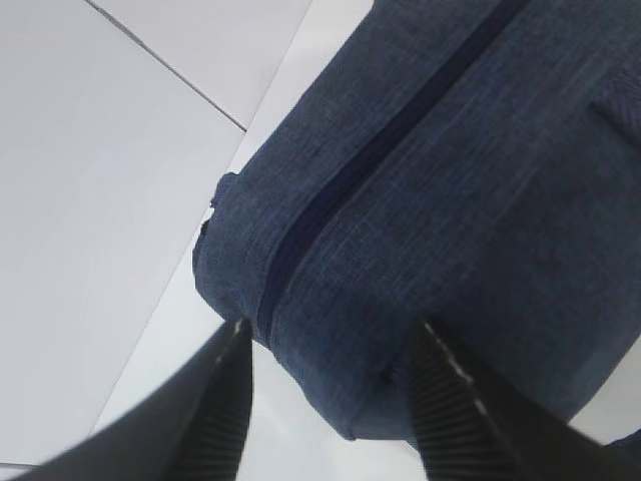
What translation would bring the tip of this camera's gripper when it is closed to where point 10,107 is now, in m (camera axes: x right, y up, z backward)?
(-0.248, 0.127, -0.274)

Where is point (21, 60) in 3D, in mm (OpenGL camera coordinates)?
(-233, 127, -388)

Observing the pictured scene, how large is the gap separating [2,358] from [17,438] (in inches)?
3.69

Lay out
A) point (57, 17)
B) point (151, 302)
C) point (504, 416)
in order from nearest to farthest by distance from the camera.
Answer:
point (504, 416), point (57, 17), point (151, 302)

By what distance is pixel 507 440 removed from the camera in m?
0.069

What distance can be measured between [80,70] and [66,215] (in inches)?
5.11

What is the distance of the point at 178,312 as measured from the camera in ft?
1.735

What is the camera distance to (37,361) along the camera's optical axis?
0.476m

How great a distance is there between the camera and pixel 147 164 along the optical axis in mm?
490

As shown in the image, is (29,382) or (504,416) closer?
(504,416)

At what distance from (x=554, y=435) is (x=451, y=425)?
19 mm

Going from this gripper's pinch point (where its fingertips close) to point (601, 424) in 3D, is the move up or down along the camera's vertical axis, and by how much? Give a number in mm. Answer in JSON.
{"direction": "down", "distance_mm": 74}

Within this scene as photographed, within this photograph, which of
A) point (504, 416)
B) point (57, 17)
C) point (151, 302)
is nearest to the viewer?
point (504, 416)

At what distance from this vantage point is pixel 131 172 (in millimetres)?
481

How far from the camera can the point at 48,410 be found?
1.635ft

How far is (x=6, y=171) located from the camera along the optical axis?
408 mm

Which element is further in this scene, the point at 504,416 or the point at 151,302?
the point at 151,302

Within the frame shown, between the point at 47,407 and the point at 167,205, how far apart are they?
23.2 centimetres

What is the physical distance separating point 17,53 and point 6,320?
0.757ft

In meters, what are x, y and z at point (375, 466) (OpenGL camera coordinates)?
(0.037, -0.164, -0.336)

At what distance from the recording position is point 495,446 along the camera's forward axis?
6.8cm

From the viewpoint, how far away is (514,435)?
7.1 centimetres

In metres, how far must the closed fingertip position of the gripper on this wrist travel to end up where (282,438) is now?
0.300

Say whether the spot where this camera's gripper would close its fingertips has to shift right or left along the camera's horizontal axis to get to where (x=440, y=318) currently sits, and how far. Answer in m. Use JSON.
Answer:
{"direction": "right", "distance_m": 0.026}

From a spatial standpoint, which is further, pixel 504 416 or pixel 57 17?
pixel 57 17

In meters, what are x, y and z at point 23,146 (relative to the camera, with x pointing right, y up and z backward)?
(-0.244, 0.064, -0.410)

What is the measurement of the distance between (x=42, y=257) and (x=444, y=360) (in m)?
0.449
